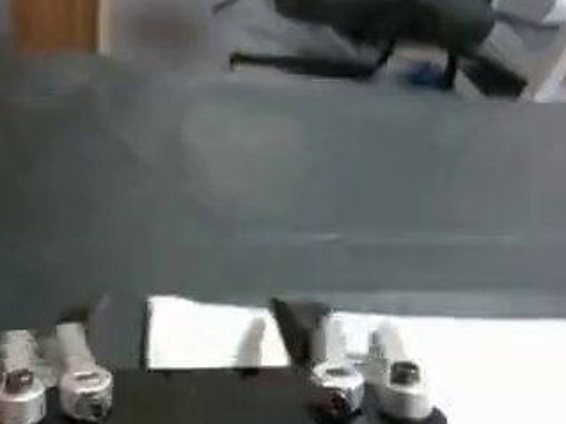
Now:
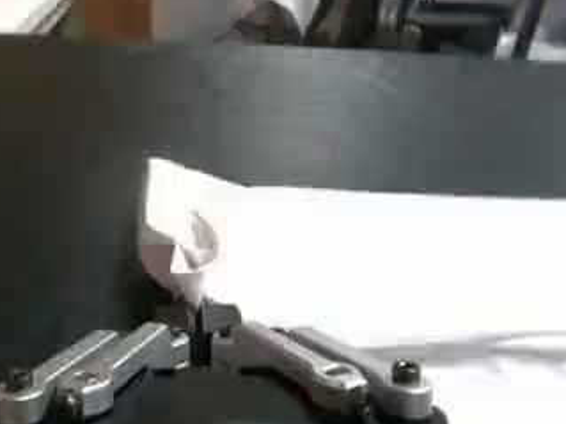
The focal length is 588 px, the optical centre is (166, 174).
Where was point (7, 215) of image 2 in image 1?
out of view
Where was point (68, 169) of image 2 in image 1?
out of view
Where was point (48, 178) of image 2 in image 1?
out of view
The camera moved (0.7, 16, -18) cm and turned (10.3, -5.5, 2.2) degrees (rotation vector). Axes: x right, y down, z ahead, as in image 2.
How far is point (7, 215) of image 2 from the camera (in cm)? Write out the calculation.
In image 1: out of view, so can't triangulate
Depth by eye: about 26.4 cm
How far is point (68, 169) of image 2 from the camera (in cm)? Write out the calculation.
In image 1: out of view, so can't triangulate
Depth by eye: about 30.1 cm
